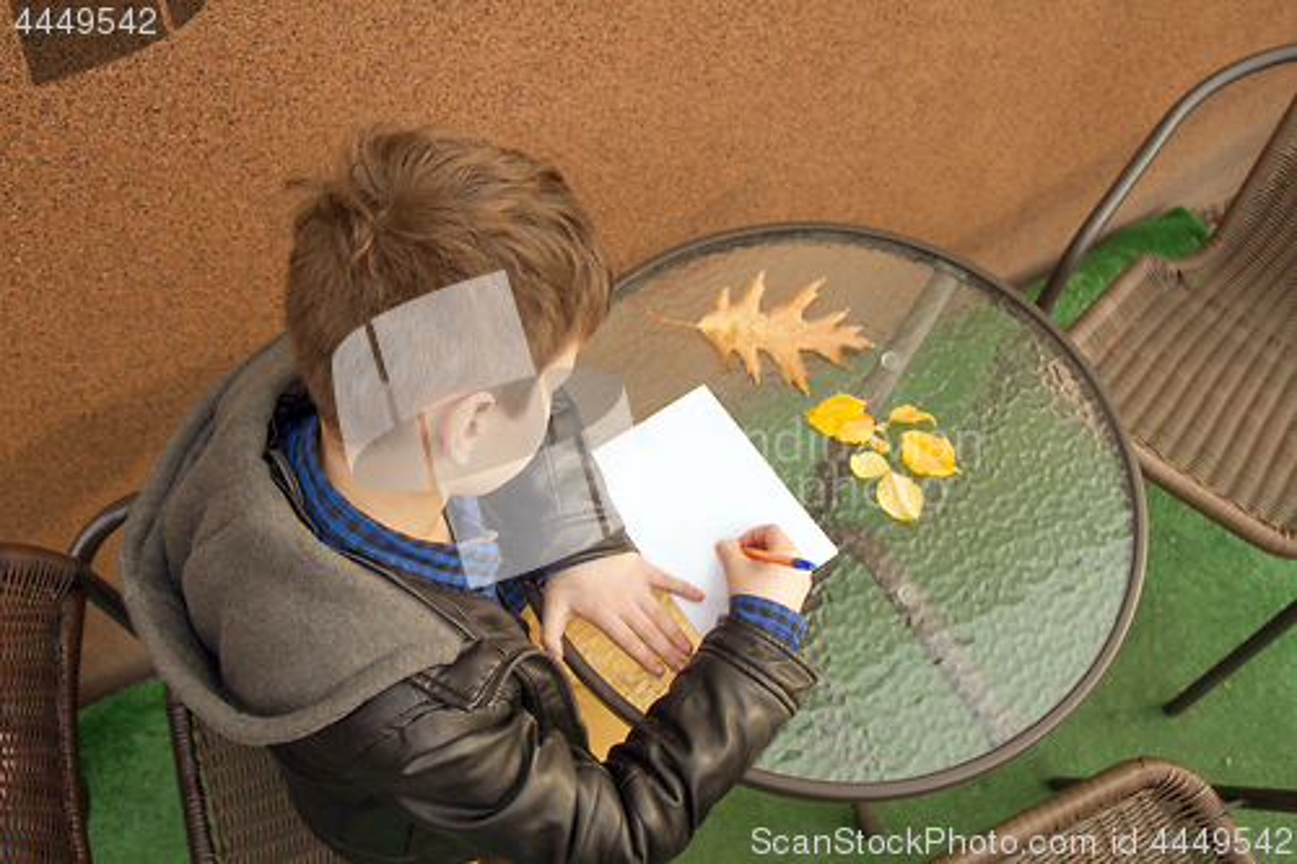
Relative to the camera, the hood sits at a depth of 26.8 inches.
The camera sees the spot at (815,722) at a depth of 34.7 inches.
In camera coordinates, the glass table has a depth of 37.8 inches.
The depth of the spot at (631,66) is 44.8 inches.
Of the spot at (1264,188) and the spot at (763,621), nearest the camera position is the spot at (763,621).
